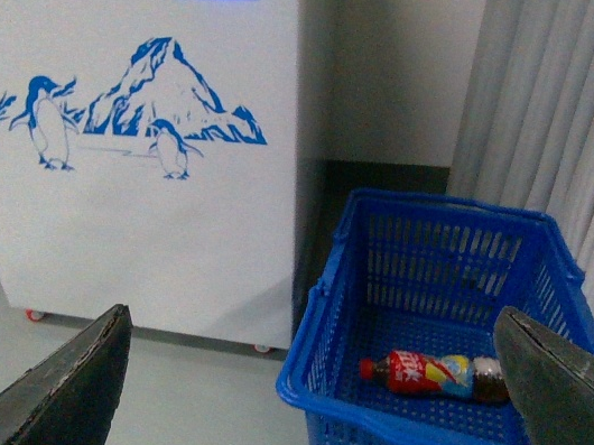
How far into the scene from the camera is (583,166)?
25.21 inches

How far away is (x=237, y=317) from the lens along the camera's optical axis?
27.58 inches

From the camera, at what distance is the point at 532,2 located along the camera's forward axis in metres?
0.771

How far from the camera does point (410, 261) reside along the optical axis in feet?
2.587

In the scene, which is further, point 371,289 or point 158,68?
point 371,289

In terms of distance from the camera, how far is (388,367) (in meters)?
0.673

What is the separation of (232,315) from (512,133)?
64.9 centimetres

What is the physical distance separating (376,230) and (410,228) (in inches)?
2.25

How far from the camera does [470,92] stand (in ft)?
3.486

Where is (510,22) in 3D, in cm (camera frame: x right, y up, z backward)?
(40.0, 37.5, -85.4)

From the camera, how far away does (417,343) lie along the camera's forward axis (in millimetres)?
776

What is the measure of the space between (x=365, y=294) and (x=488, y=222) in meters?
0.250

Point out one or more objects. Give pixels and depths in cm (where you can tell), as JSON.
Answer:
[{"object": "blue basket", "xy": [407, 442]}, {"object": "fridge", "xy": [115, 219]}, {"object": "drink", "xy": [432, 376], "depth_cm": 65.4}]

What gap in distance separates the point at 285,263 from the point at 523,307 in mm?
389

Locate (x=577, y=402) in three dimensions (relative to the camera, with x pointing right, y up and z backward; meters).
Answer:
(0.048, -0.031, -0.079)

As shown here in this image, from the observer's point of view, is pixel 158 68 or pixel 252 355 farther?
pixel 252 355

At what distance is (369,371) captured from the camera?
0.681 metres
